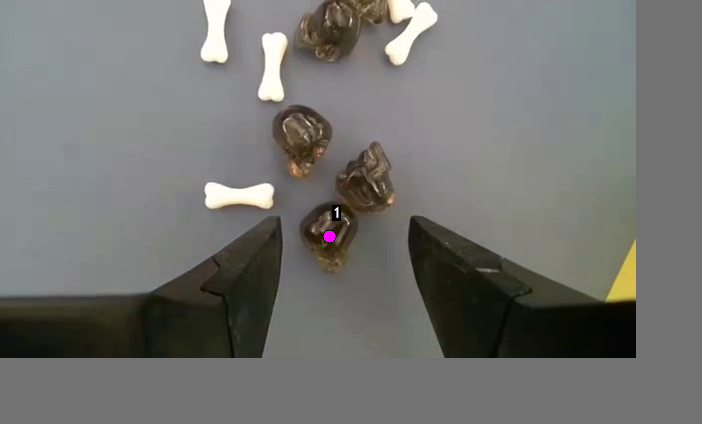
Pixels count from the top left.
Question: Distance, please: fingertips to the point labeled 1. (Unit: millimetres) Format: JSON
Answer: {"estimate_mm": 6}

